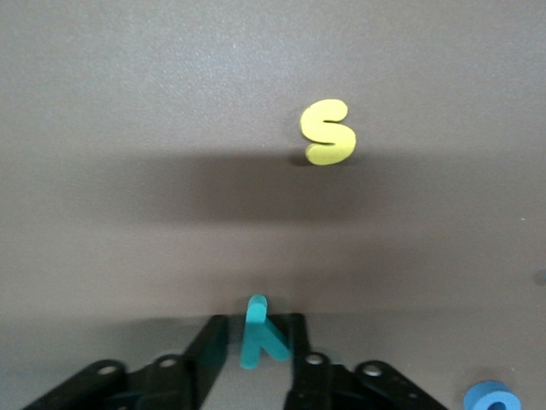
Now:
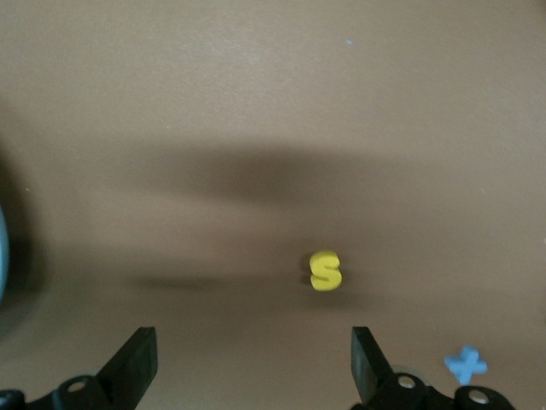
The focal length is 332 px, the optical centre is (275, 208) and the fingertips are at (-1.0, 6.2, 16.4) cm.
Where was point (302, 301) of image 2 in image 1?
[296, 196]
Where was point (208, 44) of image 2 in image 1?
out of view
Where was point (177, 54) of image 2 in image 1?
out of view
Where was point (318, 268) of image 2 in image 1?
[314, 126]
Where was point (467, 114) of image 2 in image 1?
out of view
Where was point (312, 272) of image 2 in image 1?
[306, 136]
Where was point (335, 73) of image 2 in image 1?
out of view
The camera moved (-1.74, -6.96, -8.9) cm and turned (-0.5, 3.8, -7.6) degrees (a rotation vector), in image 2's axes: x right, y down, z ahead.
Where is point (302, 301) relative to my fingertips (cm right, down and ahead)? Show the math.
In image 1: (296, 196)
Lens distortion: small
Without the rotation = (296, 196) rotated by (0.5, -3.8, 7.6) degrees = (276, 195)
Disparity in y = 195 - 301 = -106 px
Pixels from centre = 195 - 208 = -13 px
Depth = (focal length · move down - pixels from centre · move ahead) / disparity = (332 · (-6.96) - (-13) · (-8.9)) / (-106) = (-2310.72 - 115.7) / (-106) = -2426.42 / (-106) = 22.9 cm
Right of the camera = (x - centre x) · depth / focal length = (302 - 275) · 22.9 / 332 = 1.9 cm
Down from the camera = (y - centre y) · depth / focal length = (301 - 208) · 22.9 / 332 = 6.4 cm
From the fingertips = (right, down, depth) - fingertips = (1.9, 6.4, 22.9) - (-1.0, 6.2, 16.4) = (2.9, 0.2, 6.5) cm
Between the fingers? no
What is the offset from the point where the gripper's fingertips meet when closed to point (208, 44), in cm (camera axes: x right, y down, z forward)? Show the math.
In image 1: out of view, so can't triangulate
Depth ≈ 18.1 cm
Right of the camera = (x - centre x) · depth / focal length = (208 - 275) · 18.1 / 332 = -3.7 cm
Down from the camera = (y - centre y) · depth / focal length = (44 - 208) · 18.1 / 332 = -8.9 cm
From the fingertips = (right, down, depth) - fingertips = (-3.7, -8.9, 18.1) - (-1.0, 6.2, 16.4) = (-2.7, -15.1, 1.7) cm
Between the fingers? no
